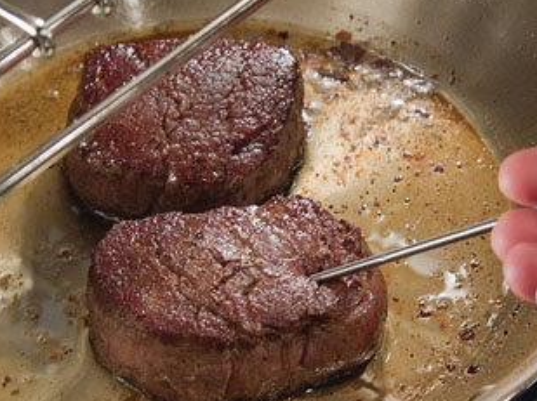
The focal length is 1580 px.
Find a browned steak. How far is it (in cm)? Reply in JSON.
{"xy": [232, 304], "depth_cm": 50.6}
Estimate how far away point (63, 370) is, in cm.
52.6
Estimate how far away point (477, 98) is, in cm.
60.9
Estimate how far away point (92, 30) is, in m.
0.632
